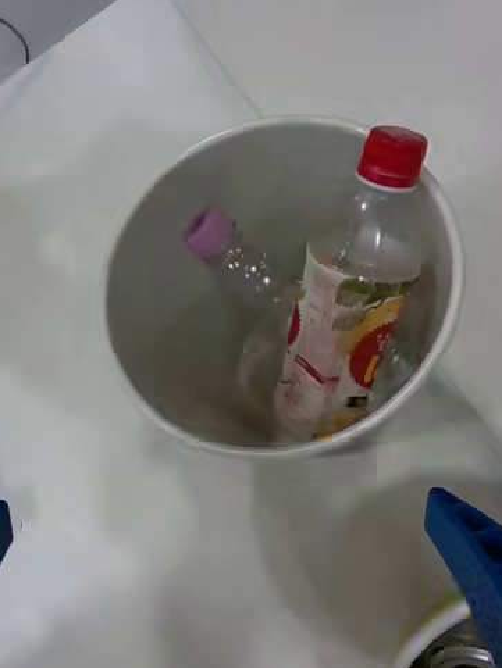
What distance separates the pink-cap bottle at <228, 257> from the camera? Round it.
39 cm

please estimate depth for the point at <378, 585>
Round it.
45 cm

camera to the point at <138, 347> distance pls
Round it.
35 cm

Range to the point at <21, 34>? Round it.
199 cm

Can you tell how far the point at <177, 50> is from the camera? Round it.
68 cm

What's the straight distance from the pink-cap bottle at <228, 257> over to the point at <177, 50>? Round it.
42 cm

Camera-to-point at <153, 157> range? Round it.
64 cm

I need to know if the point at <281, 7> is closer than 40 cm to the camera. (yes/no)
No

